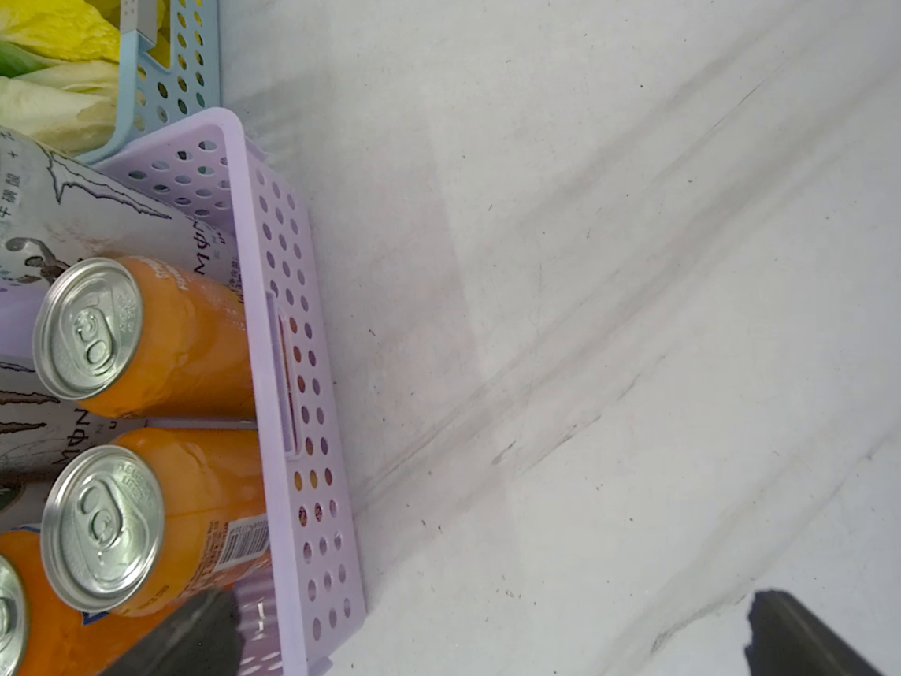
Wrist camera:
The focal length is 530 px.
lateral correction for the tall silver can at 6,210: left
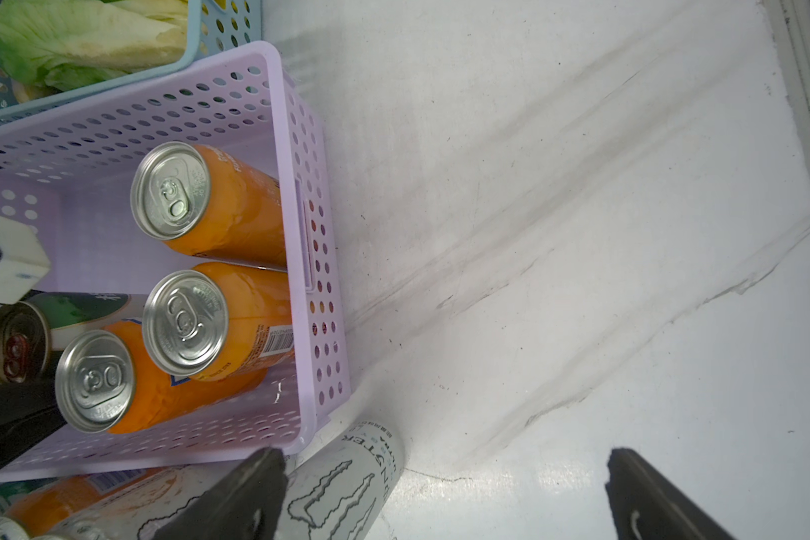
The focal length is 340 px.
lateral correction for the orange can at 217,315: left
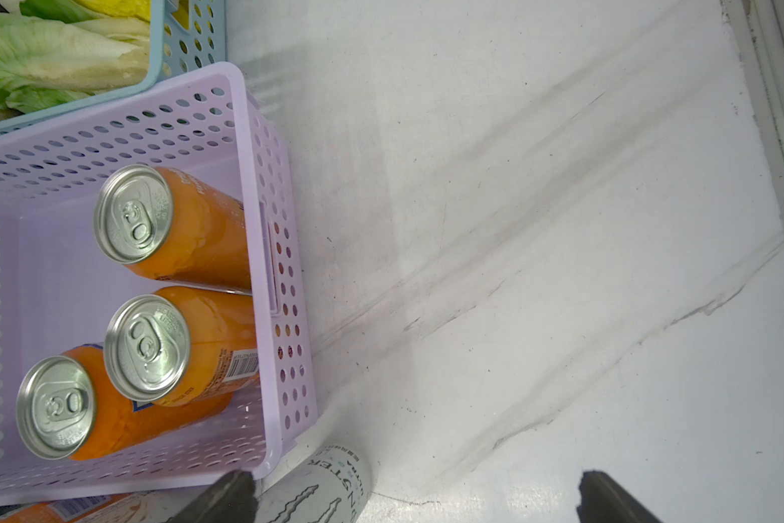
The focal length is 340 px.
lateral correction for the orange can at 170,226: left
